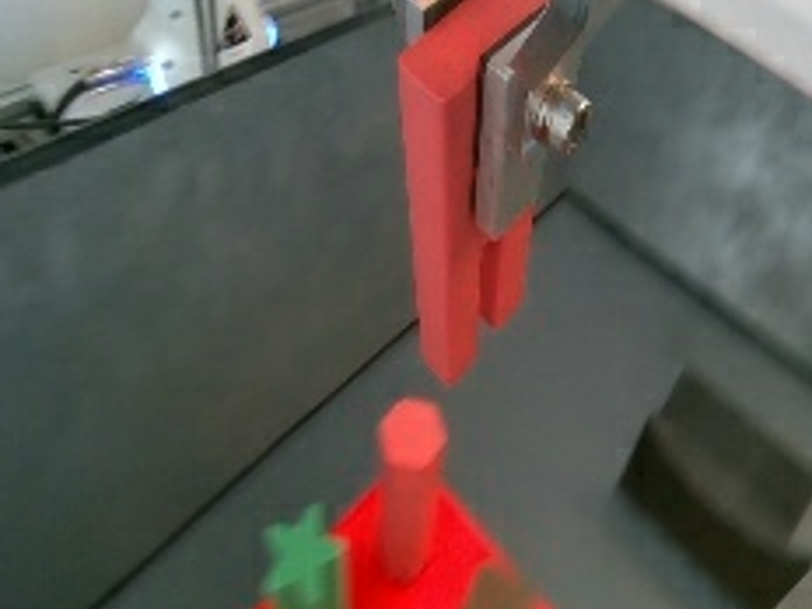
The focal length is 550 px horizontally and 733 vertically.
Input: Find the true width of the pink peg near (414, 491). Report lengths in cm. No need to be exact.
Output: 3 cm
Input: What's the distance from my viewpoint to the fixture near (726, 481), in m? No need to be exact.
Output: 0.45 m
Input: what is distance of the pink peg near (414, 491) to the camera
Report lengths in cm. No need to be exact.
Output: 28 cm
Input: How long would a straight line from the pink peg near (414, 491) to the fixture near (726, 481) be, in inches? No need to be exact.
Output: 12 in
